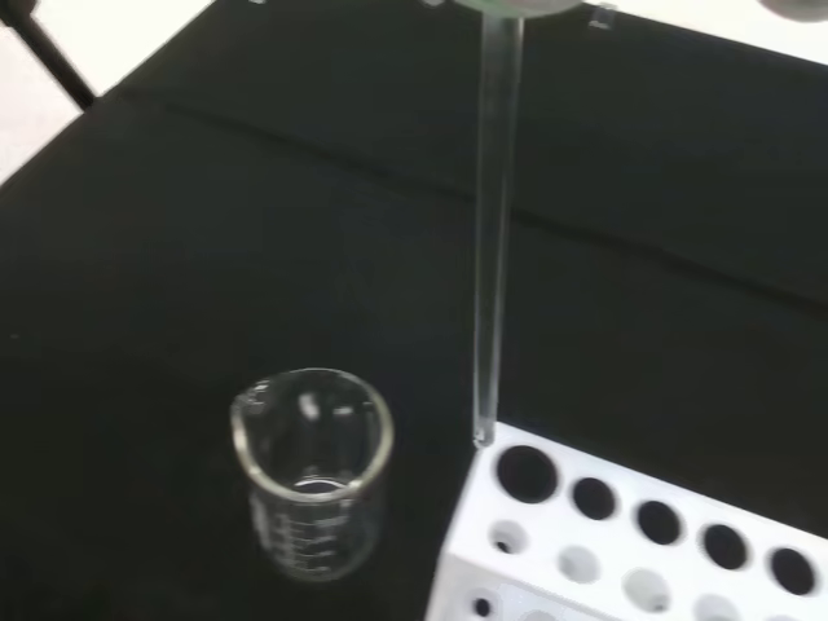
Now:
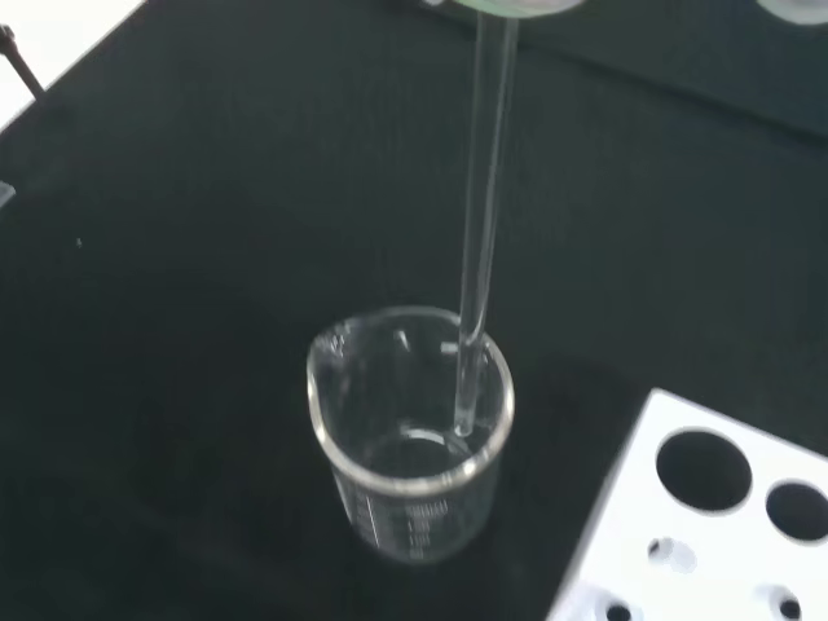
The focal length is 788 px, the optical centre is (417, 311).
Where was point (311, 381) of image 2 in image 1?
[238, 428]
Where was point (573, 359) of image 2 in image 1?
[439, 413]
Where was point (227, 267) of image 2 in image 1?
[150, 353]
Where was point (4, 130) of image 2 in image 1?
out of view
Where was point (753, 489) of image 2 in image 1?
[560, 484]
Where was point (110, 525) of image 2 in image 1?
[59, 569]
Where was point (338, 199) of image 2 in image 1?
[243, 295]
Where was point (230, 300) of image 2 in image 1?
[155, 380]
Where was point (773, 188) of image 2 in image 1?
[582, 279]
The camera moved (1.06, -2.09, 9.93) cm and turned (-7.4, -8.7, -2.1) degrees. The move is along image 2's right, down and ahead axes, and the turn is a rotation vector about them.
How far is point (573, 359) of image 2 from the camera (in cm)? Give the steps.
Match in image 1: (439, 413)
Lens distortion: small
Corrected for the turn = (439, 413) rotated by (7.4, 8.7, 2.1) degrees = (558, 314)
Parallax in y = 314 - 359 = -45 px
Pixels from centre = 314 - 311 = 3 px
Depth = (focal length × move down - pixels from centre × move ahead) / parallax = (788 × (-2.09) - 3 × 9.93) / (-45) = (-1646.92 - 29.79) / (-45) = -1676.71 / (-45) = 37.3 cm
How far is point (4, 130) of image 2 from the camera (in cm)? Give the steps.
Match in image 1: out of view, so can't triangulate
Depth ≈ 47.4 cm
